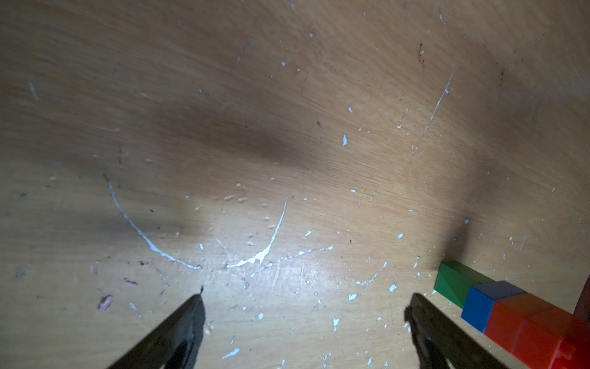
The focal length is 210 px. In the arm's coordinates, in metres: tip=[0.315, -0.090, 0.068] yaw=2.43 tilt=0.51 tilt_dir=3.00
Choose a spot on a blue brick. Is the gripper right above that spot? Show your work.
Blue brick: pixel (484, 294)
Going straight down, the gripper lands at: (266, 246)
Gap right in the image ≈ 0.181 m
Gap up in the image ≈ -0.059 m
Image right, in the arm's axes = (cos(yaw), sin(yaw)) = (cos(2.43), sin(2.43)) = (-0.757, 0.653)
Image up, in the arm's axes = (-sin(yaw), cos(yaw)) = (-0.653, -0.757)
Move = gap right · image right + gap up · image up = 0.181 · (-0.757, 0.653) + (-0.059) · (-0.653, -0.757) = (-0.098, 0.163) m
New position = tip + move = (0.315, -0.090) + (-0.098, 0.163) = (0.217, 0.073) m
Length of the move = √((-0.098)² + 0.163²) = 0.190 m
Lined up (within 0.02 m)? 0.190 ≥ 0.02, so no
